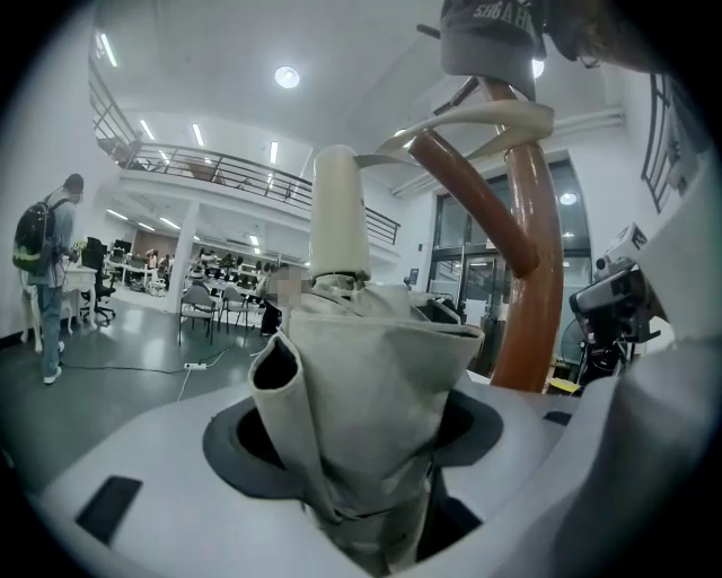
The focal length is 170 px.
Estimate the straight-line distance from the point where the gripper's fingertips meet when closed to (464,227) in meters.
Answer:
4.67

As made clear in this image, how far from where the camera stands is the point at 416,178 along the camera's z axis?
421.8cm

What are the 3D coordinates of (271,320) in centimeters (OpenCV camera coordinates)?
(-162.1, 59.1, 299.7)

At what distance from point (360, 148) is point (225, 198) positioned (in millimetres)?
3728

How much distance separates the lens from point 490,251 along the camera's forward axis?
2.96 m

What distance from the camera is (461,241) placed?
12.155 feet

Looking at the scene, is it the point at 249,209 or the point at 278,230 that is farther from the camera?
the point at 278,230

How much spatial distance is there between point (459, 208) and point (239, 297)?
5.64m

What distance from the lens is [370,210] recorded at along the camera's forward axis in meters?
4.74

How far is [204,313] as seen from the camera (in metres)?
1.97

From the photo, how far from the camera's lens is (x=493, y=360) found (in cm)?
255.4

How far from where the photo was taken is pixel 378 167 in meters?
4.45

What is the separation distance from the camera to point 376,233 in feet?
16.25

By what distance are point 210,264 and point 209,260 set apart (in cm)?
9.7

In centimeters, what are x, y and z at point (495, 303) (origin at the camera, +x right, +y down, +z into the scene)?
(271.0, 27.6, 275.8)

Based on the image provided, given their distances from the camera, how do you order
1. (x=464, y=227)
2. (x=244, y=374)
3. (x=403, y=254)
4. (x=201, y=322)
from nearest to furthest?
1. (x=244, y=374)
2. (x=201, y=322)
3. (x=464, y=227)
4. (x=403, y=254)

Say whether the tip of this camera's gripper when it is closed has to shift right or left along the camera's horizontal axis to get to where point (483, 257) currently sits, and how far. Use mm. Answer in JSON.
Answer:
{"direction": "right", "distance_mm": 2689}

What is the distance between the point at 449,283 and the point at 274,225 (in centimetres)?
437.6

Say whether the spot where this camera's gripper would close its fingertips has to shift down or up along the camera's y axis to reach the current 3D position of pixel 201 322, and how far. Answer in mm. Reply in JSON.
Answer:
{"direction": "down", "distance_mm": 596}

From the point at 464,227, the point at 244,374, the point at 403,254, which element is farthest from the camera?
the point at 403,254

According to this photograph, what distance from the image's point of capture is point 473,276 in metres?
3.27

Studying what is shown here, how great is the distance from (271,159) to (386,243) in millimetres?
5227

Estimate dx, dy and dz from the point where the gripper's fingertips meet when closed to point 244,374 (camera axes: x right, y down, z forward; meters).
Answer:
(-1.289, 0.921, 1.497)

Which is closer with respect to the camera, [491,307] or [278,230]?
[491,307]

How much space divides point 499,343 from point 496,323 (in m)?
0.39

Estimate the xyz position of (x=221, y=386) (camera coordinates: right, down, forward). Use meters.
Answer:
(-1.317, 0.955, 1.257)

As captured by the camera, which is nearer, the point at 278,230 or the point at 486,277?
the point at 486,277
